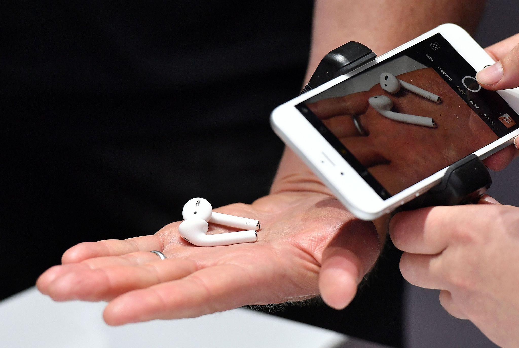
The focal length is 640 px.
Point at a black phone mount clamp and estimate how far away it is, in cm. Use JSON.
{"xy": [457, 173], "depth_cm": 29.2}
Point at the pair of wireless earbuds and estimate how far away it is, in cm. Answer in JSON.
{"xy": [201, 226], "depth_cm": 32.3}
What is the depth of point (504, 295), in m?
0.277
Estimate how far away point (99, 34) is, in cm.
42.2
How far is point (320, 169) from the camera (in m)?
0.288
